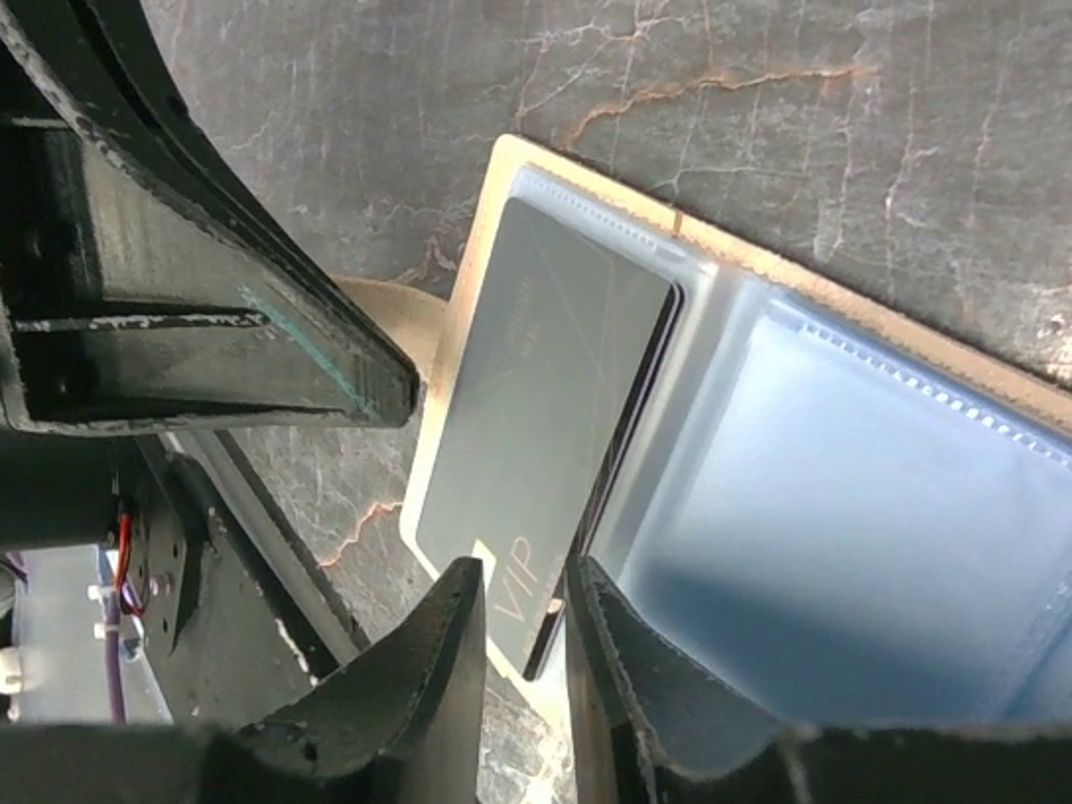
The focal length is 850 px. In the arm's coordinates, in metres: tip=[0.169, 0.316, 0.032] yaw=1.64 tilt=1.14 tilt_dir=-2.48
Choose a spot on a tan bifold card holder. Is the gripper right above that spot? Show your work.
Tan bifold card holder: pixel (909, 540)
Where the gripper would land: (622, 562)
Offset right in the picture ≈ 0.061 m
Offset up in the picture ≈ 0.010 m
Picture right, in the arm's axes = (cos(yaw), sin(yaw)) = (cos(1.64), sin(1.64)) = (-0.069, 0.998)
Picture up, in the arm's axes = (-sin(yaw), cos(yaw)) = (-0.998, -0.069)
Move = offset right · picture right + offset up · picture up = 0.061 · (-0.069, 0.998) + 0.010 · (-0.998, -0.069) = (-0.014, 0.060) m
Target = tip + move = (0.169, 0.316) + (-0.014, 0.060) = (0.155, 0.376) m
Length of the move = √((-0.014)² + 0.060²) = 0.062 m
Lined up (within 0.02 m)? 0.062 ≥ 0.02, so no
